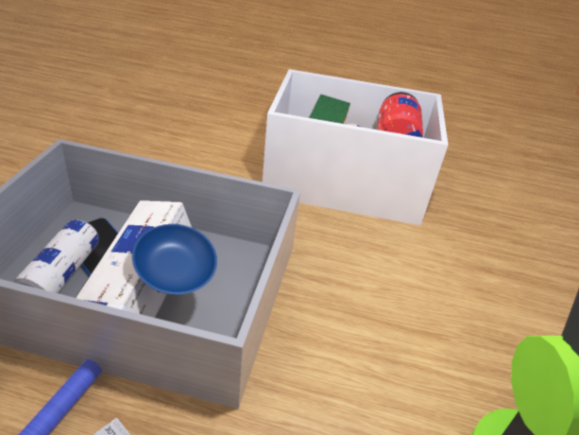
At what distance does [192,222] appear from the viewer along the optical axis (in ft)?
2.742

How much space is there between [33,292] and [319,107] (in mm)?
579

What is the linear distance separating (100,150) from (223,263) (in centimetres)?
26.3

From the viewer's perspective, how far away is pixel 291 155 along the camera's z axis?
2.871 ft

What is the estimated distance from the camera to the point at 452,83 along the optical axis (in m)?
1.459

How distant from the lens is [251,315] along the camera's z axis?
0.560 m

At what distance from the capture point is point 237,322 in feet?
2.287

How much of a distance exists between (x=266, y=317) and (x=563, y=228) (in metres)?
0.626

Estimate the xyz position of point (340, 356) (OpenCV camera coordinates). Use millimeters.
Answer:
(69, 188, 673)

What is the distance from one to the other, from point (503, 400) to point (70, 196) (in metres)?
0.737

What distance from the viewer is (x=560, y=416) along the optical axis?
1.408 feet

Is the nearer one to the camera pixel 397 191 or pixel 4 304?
pixel 4 304

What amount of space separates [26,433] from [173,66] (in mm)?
1050

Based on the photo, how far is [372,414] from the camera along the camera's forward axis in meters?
0.612

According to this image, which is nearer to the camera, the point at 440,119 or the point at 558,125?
the point at 440,119

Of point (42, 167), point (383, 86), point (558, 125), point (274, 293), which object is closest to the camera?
point (274, 293)

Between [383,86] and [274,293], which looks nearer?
[274,293]

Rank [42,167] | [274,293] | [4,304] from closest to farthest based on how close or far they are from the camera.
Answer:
1. [4,304]
2. [274,293]
3. [42,167]

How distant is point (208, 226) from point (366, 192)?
0.287 meters

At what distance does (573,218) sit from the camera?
980 millimetres

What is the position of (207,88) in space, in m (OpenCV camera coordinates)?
(-0.210, -0.329, 1.275)

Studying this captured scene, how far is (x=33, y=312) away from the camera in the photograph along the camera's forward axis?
575 millimetres

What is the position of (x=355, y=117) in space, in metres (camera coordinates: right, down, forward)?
(0.135, -0.203, 1.017)
